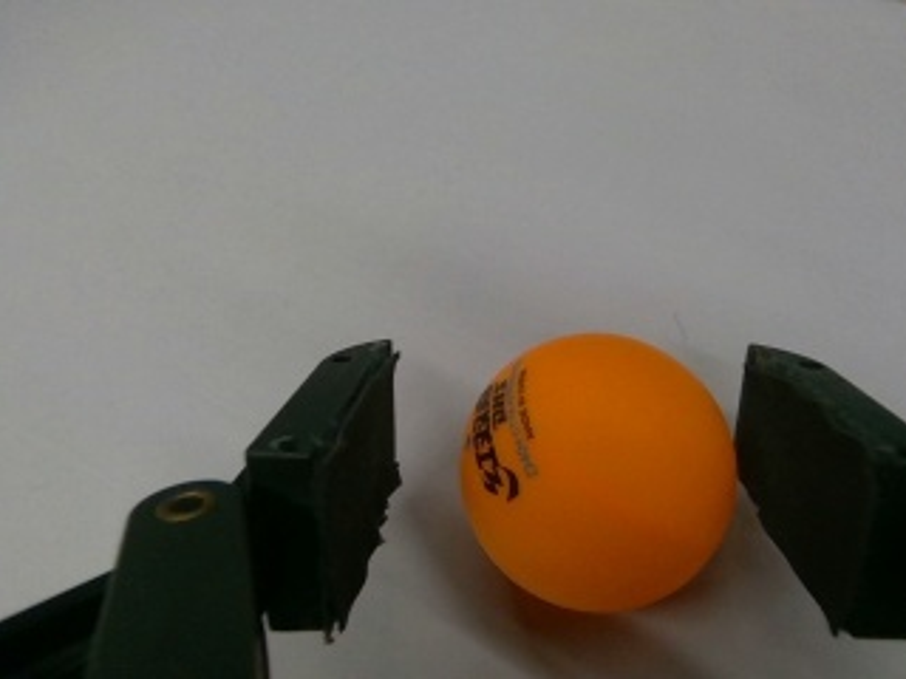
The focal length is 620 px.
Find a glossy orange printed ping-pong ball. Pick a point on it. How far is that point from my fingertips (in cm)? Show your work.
Where the fingertips would meet: at (554, 375), depth ~ 11.2 cm
Glossy orange printed ping-pong ball: at (595, 456), depth ~ 7.8 cm
Forward = object depth - fingertip depth = 7.8 - 11.2 = -3.4 cm
Right of the fingertips ~ 0.3 cm
Down from the fingertips ~ 0.8 cm
Straight-line distance = sqrt(forward**2 + right**2 + down**2) = sqrt((-3.4)**2 + 0.3**2 + 0.8**2) = 3.5 cm
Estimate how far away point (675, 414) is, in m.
0.08
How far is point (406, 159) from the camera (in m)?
0.16
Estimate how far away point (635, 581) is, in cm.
8.0
